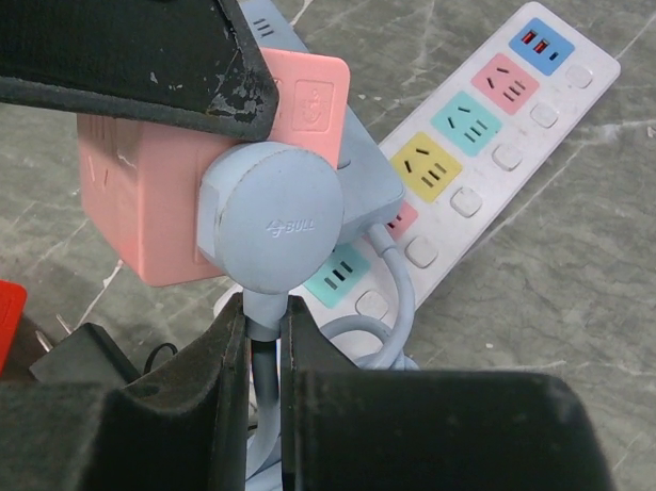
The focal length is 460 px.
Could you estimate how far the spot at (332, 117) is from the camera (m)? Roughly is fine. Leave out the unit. 0.13
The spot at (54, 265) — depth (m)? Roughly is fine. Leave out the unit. 0.25
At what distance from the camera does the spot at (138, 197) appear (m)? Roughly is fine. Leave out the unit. 0.10
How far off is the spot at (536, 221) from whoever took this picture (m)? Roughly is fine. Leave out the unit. 0.31
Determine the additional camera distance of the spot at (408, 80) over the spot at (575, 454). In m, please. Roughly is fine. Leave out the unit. 0.29
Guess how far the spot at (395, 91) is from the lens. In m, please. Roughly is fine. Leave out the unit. 0.32
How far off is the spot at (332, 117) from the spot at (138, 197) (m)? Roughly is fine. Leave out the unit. 0.06
